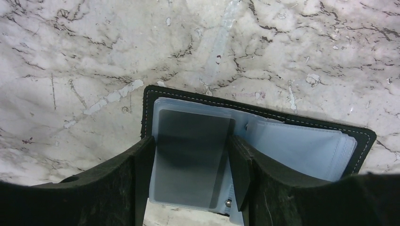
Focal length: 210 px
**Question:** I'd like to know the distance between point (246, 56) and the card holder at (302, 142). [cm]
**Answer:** About 6.6 cm apart.

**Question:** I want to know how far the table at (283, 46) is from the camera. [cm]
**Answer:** Depth: 12.5 cm.

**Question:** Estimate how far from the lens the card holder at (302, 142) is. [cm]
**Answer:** I'd estimate 13.1 cm.

